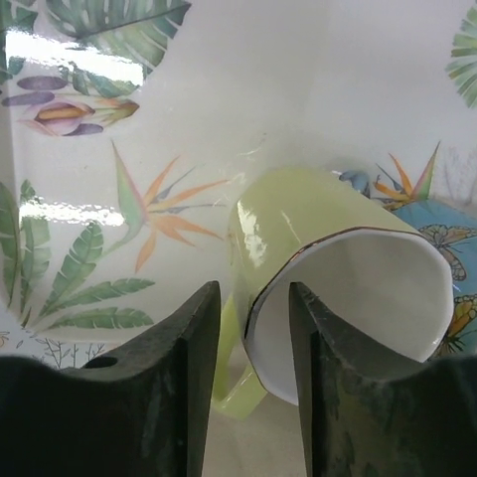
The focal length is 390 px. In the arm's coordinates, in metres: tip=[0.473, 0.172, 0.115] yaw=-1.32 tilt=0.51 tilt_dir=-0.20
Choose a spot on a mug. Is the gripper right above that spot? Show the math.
Mug: pixel (299, 226)
Spot straight below the gripper: (251, 293)
Offset right in the image ≈ 0.019 m
Offset up in the image ≈ 0.025 m
Image right, in the arm's axes = (cos(yaw), sin(yaw)) = (cos(-1.32), sin(-1.32)) = (0.248, -0.969)
Image up, in the arm's axes = (-sin(yaw), cos(yaw)) = (0.969, 0.248)
Move = offset right × image right + offset up × image up = 0.019 × (0.248, -0.969) + 0.025 × (0.969, 0.248) = (0.029, -0.012) m
Target = tip + move = (0.473, 0.172) + (0.029, -0.012) = (0.502, 0.160) m
Distance to move = √(0.029² + (-0.012)²) = 0.031 m
Lined up (within 0.02 m)? 0.031 ≥ 0.02, so no
